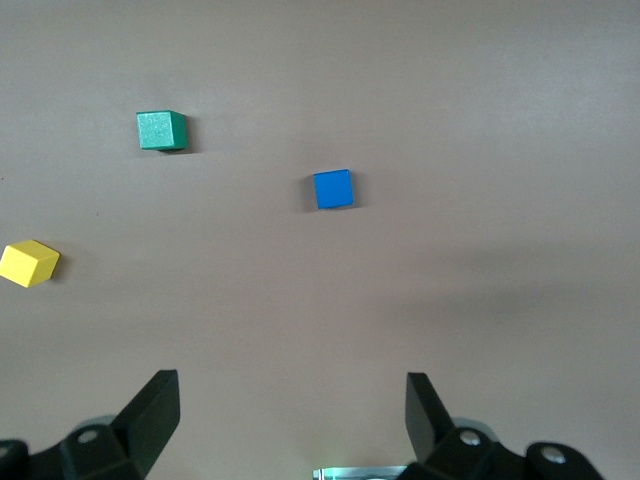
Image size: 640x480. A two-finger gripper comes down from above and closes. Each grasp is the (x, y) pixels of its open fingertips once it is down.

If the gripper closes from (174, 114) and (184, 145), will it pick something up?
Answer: No

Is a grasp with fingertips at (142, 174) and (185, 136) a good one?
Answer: No

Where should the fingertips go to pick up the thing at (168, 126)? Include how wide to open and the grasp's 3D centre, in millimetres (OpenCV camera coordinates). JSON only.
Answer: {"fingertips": [[160, 106], [172, 157]], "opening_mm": 74, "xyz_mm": [-226, -159, 558]}

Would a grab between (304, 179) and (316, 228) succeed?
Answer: No

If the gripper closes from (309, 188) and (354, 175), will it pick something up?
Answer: Yes

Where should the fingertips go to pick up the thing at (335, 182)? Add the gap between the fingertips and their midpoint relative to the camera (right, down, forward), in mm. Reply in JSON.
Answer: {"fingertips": [[309, 192], [357, 184]], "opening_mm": 71, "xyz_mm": [16, -78, 569]}

